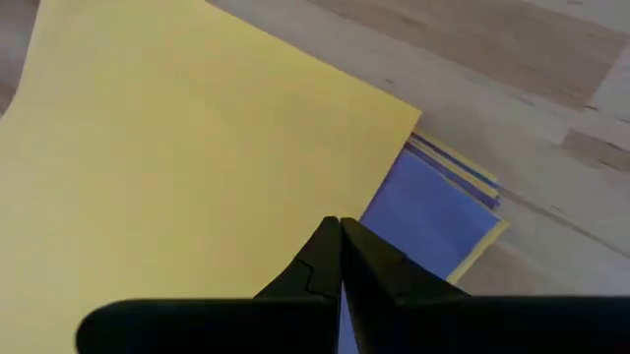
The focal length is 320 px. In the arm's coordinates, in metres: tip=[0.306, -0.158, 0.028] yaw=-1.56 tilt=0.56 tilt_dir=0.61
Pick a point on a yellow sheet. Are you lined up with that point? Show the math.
Yellow sheet: at (191, 139)
Going straight down, the gripper lands at: (367, 227)
Offset right in the image ≈ -0.093 m
Offset up in the image ≈ 0.046 m
Image right, in the arm's axes = (cos(yaw), sin(yaw)) = (cos(-1.56), sin(-1.56)) = (0.011, -1.000)
Image up, in the arm's axes = (-sin(yaw), cos(yaw)) = (1.000, 0.011)
Move = offset right × image right + offset up × image up = -0.093 × (0.011, -1.000) + 0.046 × (1.000, 0.011) = (0.045, 0.094) m
Goal = tip + move = (0.306, -0.158) + (0.045, 0.094) = (0.351, -0.064) m
Length of the move = √(0.045² + 0.094²) = 0.104 m
Lined up (within 0.02 m)? 0.104 ≥ 0.02, so no
